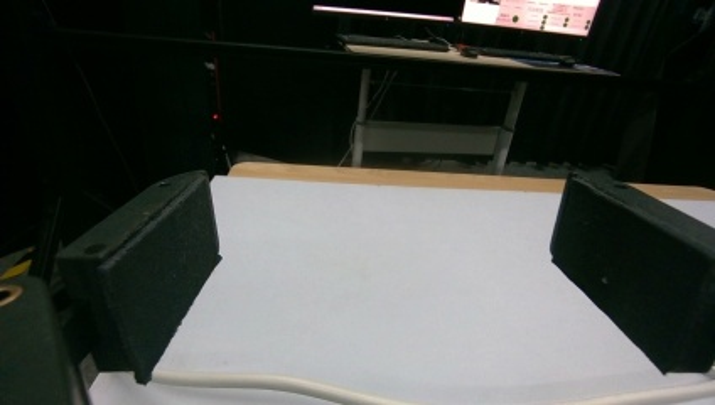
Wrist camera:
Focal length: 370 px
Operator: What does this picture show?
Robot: Two dark gripper fingers are held over a table with a white covering and a pale cable, with a desk and lit screens in the dark background.
Operator: Along the viewing direction, how far away is the spot at pixel (464,191)? Answer in a sentence.
Robot: The spot at pixel (464,191) sits about 0.492 metres away.
Operator: How far is the spot at pixel (206,112) from me, looking through this camera? Tell me briefly.
Robot: Approximately 1.380 metres.
Operator: the depth at the lit monitor @ (530,16)? Answer in a sentence.
Robot: I'd estimate 1.593 metres.
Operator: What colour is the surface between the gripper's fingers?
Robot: White or light grey
Operator: Find which of the spot at pixel (397,102) and the spot at pixel (252,372) lies farther from the camera. Answer in a sentence.
Robot: The spot at pixel (397,102) is more distant.
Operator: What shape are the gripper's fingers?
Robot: They are thick, roughly rectangular blocks.
